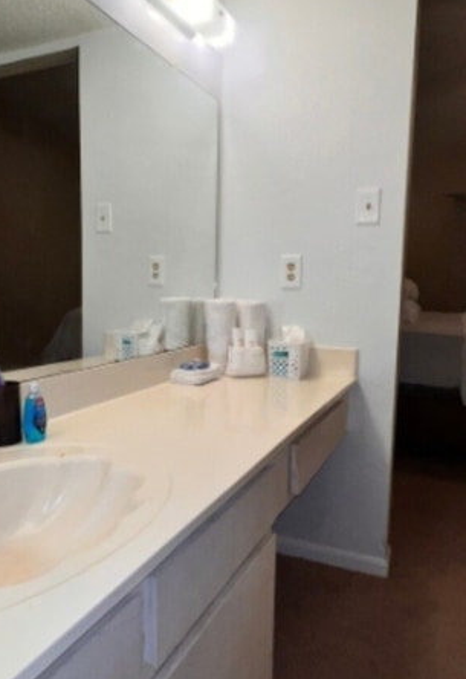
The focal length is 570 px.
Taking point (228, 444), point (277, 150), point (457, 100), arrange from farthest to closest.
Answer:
point (457, 100), point (277, 150), point (228, 444)

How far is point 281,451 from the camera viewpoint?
119 centimetres

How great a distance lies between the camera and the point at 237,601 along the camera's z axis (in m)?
0.98

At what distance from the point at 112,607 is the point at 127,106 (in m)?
1.52

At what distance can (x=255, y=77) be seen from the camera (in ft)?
7.09

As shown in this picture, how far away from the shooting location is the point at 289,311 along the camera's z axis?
2.10m

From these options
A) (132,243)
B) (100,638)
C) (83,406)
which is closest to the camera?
(100,638)

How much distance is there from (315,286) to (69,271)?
925mm

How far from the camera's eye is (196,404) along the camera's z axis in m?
1.50

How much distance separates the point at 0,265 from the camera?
1220 millimetres

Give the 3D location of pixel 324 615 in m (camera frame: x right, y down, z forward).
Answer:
(0.30, 0.91, 1.78)

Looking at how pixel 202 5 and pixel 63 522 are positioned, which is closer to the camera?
pixel 63 522

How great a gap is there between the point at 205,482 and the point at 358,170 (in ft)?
4.72

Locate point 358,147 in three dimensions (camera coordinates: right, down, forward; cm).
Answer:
(41, -61, 201)

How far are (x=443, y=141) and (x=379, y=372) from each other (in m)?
3.59

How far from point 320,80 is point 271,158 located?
0.28 metres

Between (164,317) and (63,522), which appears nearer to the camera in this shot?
(63,522)

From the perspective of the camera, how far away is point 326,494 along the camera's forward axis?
210 centimetres

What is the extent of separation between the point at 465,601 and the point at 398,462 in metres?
1.57

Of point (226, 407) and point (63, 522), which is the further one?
point (226, 407)

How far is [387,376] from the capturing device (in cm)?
198

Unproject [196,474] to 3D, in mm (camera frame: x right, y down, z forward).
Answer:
(-62, 230, 925)

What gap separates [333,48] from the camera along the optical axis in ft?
6.72
